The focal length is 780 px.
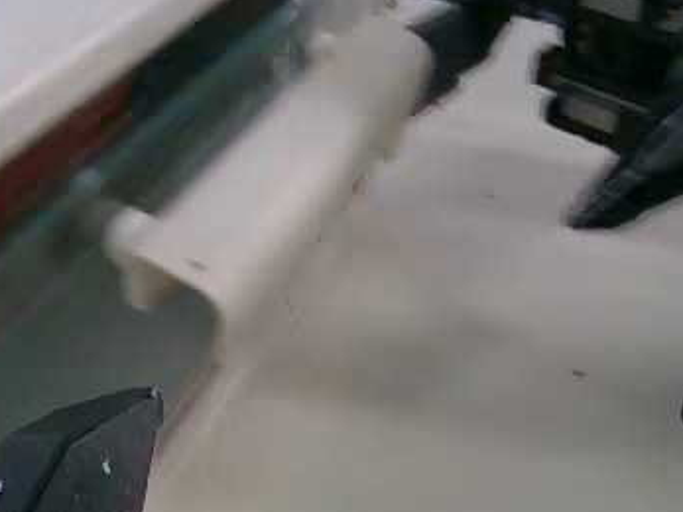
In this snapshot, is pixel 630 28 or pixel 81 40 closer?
pixel 81 40

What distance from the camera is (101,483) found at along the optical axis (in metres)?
0.08

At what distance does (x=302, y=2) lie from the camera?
11.82 inches

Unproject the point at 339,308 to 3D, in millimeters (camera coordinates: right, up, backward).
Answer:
(-1, -25, -368)

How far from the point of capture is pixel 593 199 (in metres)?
0.20

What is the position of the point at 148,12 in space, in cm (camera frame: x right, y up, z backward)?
(-4.3, 5.5, -18.1)

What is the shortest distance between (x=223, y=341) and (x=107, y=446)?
78mm

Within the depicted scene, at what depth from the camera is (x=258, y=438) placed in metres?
0.31

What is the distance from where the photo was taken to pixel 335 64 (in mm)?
229

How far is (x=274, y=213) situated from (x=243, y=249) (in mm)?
15

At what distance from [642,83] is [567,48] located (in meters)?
0.03

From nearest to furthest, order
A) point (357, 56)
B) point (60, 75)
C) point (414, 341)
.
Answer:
1. point (60, 75)
2. point (357, 56)
3. point (414, 341)

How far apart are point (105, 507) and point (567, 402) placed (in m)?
0.29

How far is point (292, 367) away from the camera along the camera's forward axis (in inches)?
13.34

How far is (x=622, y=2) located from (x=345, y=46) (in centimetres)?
8.2

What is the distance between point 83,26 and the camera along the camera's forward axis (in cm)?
17.3

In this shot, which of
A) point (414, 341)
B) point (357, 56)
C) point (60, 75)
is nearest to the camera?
point (60, 75)

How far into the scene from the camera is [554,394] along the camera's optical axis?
33.8cm

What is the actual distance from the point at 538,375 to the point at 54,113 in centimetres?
25.2

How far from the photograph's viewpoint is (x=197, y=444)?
0.30 metres

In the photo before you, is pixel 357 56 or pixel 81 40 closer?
pixel 81 40

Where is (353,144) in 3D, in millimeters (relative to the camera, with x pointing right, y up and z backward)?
(3, 29, -207)
